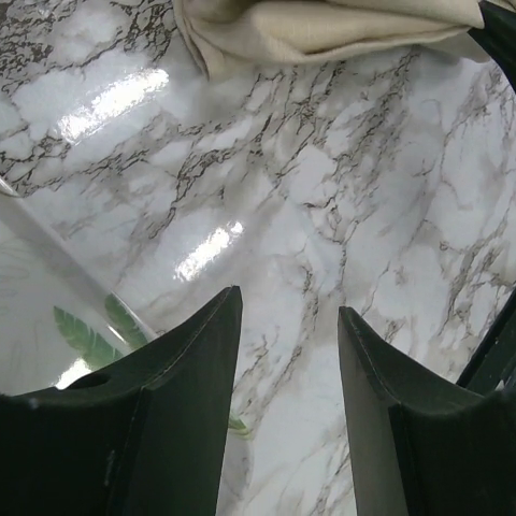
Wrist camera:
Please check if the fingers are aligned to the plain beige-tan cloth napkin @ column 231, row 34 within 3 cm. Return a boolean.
False
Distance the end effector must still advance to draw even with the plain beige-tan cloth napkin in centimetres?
14.6 cm.
